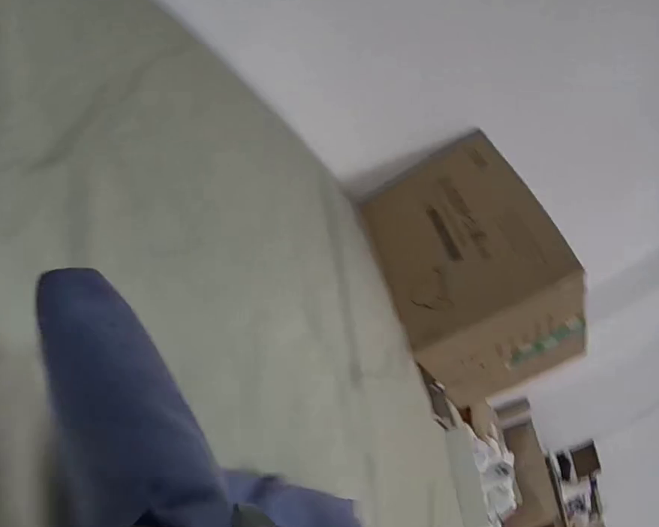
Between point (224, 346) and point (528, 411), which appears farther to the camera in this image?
point (528, 411)

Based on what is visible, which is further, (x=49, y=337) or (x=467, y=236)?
(x=467, y=236)

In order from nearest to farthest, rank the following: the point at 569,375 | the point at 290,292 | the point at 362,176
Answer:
the point at 290,292
the point at 362,176
the point at 569,375

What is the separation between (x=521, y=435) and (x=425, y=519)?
55.97 inches

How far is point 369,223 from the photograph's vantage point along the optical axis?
1395 mm

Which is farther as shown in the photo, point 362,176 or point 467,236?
point 362,176

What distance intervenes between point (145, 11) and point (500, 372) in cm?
132.1

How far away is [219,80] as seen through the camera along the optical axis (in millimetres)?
875

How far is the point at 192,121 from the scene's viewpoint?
610 millimetres

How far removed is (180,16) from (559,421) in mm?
3276

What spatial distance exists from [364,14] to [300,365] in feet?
3.01

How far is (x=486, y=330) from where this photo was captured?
1056 mm

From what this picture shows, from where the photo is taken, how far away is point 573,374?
2767 millimetres

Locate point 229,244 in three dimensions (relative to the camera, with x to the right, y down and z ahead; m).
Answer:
(-0.118, -0.024, 0.503)

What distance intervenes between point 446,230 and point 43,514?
1.19 metres

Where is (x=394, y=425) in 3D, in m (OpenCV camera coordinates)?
(0.123, 0.274, 0.713)

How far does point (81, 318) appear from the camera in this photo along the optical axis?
115 millimetres

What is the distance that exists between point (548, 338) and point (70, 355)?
4.194 feet

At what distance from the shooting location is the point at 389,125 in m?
1.27

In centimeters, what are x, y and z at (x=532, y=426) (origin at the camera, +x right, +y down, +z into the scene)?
(100.8, 70.8, 183.6)

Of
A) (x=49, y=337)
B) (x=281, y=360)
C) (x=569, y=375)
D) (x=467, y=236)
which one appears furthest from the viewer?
(x=569, y=375)

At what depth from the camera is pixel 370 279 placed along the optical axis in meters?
1.05

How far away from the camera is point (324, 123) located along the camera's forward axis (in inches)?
47.82
